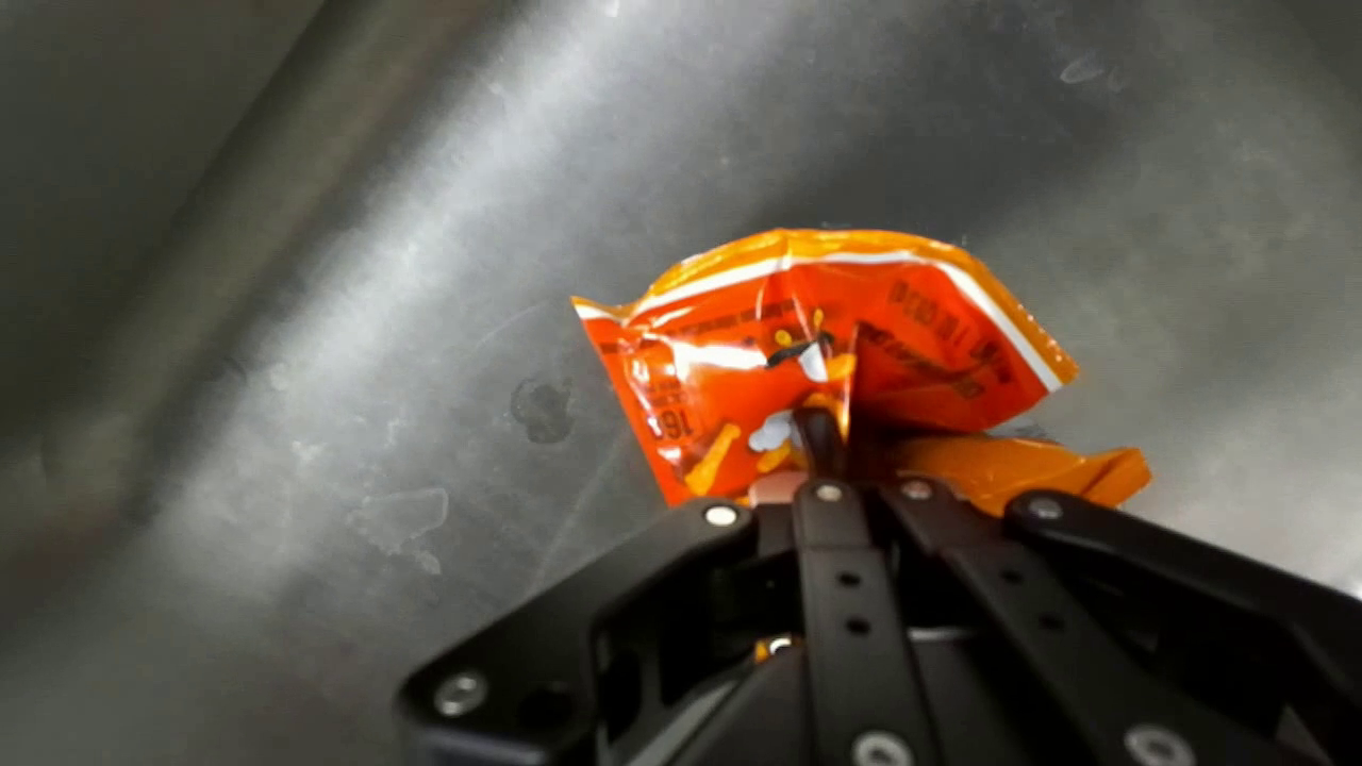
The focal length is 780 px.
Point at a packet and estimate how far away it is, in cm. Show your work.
Position in the image: (796, 317)
Opposite edges: (621, 401), (1008, 293)
Span in the image = sqrt((1008 - 621)^2 + (401 - 293)^2) = 402 px
True span: about 8.1 cm
Depth = focal length * true span / span in the image = 780 * 8.1 / 402 = 15.7 cm
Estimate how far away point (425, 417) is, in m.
0.261
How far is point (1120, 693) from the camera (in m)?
0.076
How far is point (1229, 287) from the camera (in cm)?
25.2
